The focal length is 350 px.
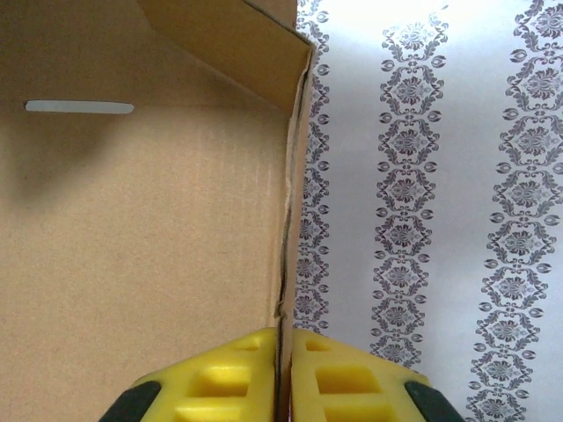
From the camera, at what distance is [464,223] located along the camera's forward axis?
425 millimetres

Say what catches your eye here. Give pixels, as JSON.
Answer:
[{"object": "upright panel", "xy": [142, 220]}]

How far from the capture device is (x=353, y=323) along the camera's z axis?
0.51m

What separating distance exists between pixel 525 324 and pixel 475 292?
71 millimetres

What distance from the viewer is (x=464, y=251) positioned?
0.43 meters

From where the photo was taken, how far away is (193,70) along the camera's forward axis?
11.1 centimetres

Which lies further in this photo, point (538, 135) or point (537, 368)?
point (537, 368)

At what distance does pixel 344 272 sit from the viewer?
48.9 cm

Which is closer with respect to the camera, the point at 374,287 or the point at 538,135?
the point at 538,135

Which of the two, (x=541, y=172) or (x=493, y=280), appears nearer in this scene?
(x=541, y=172)

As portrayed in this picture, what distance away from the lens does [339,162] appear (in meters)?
0.45

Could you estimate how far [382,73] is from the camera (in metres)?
0.41

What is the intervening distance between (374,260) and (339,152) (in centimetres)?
15.4

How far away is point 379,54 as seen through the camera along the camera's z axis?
1.335 ft

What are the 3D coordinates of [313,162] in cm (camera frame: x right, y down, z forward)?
(4.3, -7.0, 46.3)

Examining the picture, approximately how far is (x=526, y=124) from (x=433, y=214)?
139 millimetres

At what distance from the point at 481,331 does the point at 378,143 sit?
281 millimetres

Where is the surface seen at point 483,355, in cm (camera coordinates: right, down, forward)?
(27.0, 18.8, 45.8)
